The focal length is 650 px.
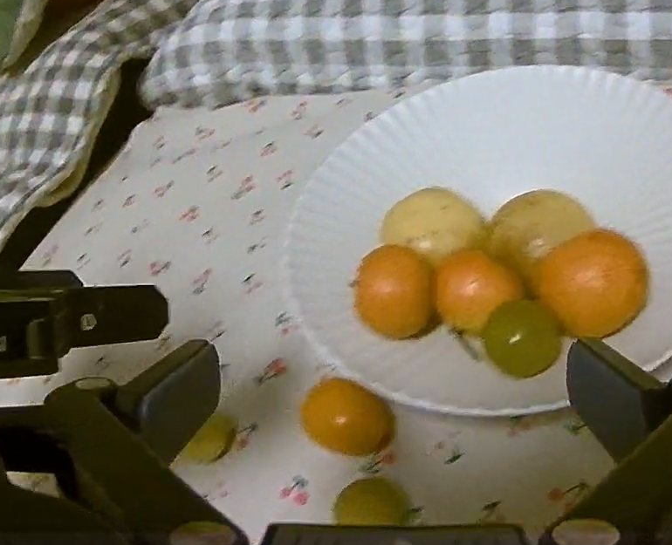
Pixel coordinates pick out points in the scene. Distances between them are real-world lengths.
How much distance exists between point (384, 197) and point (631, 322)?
0.473 ft

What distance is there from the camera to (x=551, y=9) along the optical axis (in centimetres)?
36.4

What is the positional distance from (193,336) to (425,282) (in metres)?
0.153

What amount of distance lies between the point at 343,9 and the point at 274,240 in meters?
0.177

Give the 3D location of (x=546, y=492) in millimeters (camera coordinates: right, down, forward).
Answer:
(78, 86, 229)

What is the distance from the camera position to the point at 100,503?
0.228 feet

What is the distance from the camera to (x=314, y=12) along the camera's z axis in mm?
437

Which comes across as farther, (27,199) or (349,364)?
(27,199)

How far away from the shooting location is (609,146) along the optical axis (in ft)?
0.988

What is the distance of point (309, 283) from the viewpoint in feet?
0.952

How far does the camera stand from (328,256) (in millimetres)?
305

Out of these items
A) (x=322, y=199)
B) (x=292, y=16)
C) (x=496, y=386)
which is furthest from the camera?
(x=292, y=16)

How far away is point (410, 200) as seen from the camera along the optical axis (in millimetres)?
288

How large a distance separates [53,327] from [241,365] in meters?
0.171

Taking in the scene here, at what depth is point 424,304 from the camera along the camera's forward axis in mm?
252

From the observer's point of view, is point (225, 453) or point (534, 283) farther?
point (225, 453)

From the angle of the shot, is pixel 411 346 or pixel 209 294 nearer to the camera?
pixel 411 346

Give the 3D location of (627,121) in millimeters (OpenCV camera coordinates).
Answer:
(146, -74, 295)

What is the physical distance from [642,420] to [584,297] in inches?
5.22

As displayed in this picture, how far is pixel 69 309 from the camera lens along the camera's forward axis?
0.170 meters

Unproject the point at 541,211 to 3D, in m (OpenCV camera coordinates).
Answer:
(0.086, -0.025, 0.261)

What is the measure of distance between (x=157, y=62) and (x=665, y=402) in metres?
0.499

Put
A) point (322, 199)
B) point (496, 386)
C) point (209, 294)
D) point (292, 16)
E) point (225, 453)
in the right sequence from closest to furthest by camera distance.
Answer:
point (496, 386)
point (225, 453)
point (322, 199)
point (209, 294)
point (292, 16)
